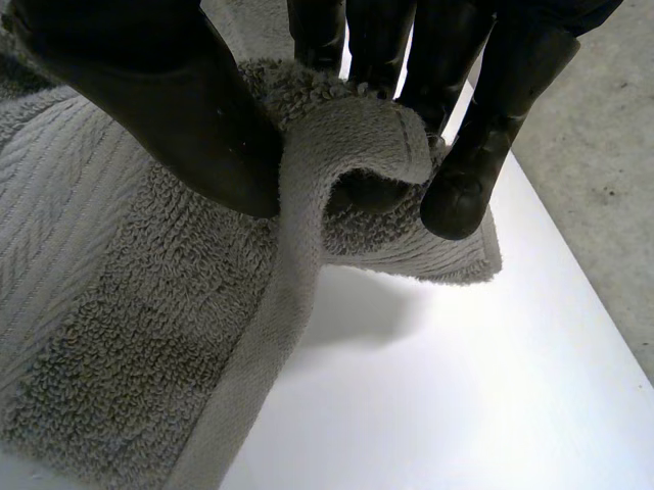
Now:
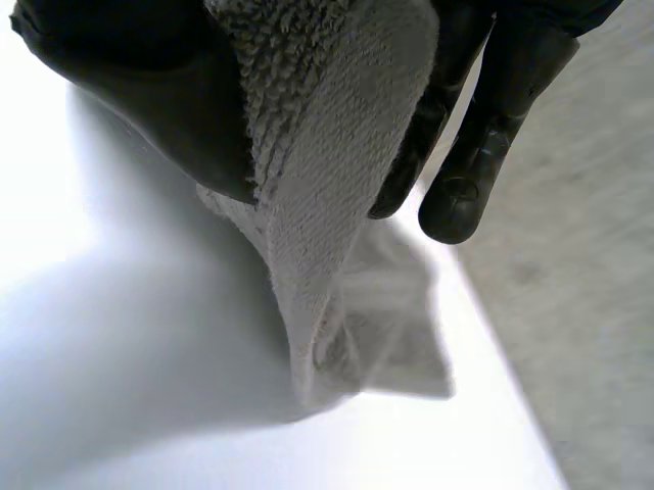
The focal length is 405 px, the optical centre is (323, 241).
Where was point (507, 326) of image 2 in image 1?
[586, 246]
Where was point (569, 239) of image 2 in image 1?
[650, 160]
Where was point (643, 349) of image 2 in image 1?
out of view
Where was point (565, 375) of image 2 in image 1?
[646, 285]
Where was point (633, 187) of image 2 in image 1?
out of view
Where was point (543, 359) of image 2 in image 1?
[623, 273]
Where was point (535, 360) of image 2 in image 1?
[616, 275]
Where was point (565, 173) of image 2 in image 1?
[646, 95]
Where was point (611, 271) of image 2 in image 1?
out of view
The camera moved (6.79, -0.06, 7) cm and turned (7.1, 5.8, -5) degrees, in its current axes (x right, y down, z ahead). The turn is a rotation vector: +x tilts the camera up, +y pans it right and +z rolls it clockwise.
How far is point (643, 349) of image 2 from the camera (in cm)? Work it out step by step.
In image 1: out of view, so can't triangulate
Depth ≈ 40.8 cm
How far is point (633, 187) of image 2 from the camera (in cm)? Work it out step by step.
In image 1: out of view, so can't triangulate
Depth ≈ 42.5 cm
